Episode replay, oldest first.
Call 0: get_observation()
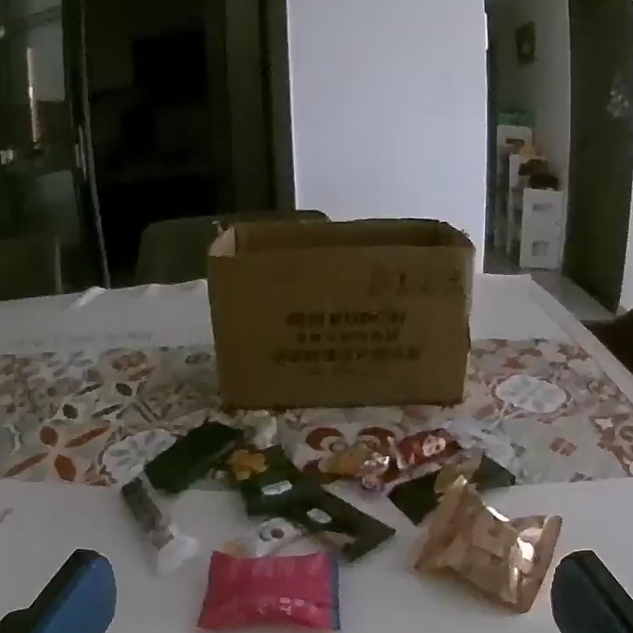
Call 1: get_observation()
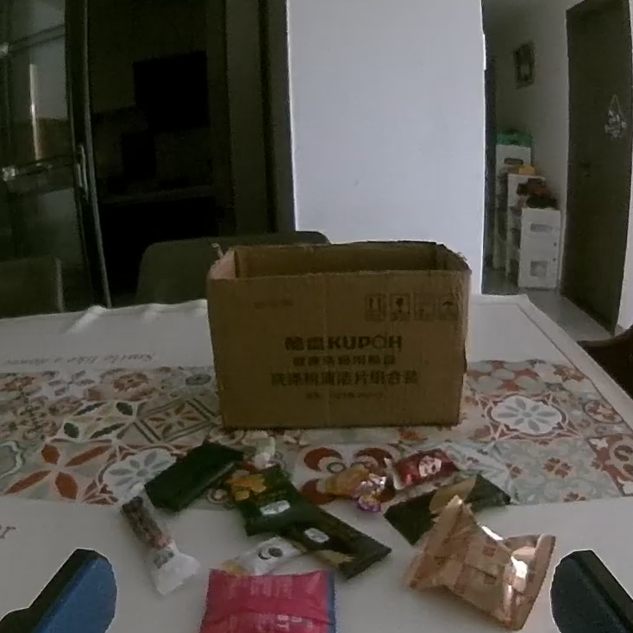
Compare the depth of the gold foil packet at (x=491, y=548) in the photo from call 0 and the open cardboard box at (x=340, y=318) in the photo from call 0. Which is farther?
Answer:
The open cardboard box is the more distant one.
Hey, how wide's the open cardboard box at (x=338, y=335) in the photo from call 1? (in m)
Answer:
About 0.228 m across.
